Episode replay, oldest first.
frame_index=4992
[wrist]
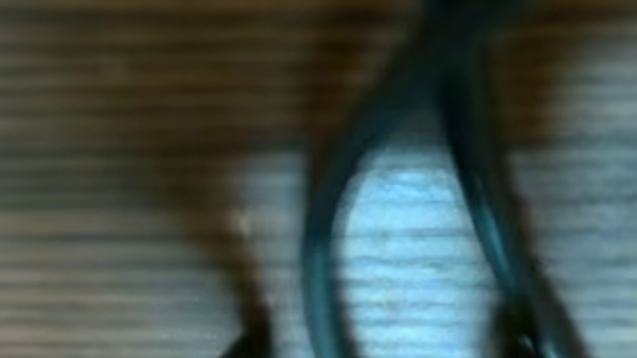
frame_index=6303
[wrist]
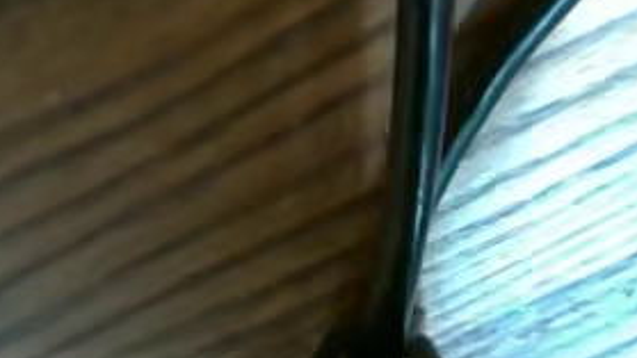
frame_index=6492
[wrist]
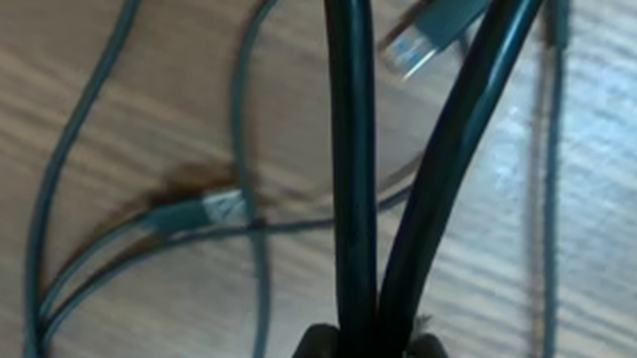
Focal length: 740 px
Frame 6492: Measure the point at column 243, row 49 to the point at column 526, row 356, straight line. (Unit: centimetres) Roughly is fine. 14 cm
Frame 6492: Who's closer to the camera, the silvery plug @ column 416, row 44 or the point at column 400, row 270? the point at column 400, row 270
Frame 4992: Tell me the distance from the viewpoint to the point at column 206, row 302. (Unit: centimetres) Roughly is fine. 9 cm
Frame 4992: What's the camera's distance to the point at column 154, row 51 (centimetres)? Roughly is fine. 7 cm
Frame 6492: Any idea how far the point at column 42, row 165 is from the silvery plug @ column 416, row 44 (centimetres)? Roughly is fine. 14 cm
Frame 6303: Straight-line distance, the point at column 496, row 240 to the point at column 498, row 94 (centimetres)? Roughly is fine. 2 cm
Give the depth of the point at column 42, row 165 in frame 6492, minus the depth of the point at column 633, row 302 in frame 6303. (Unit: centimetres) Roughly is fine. 17 cm
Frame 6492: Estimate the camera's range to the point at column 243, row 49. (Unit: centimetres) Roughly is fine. 25 cm
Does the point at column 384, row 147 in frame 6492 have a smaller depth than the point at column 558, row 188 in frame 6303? no
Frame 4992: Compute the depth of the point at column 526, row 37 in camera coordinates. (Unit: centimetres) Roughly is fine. 7 cm
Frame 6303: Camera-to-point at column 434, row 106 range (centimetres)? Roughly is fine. 8 cm
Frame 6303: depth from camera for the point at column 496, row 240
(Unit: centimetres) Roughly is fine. 9 cm
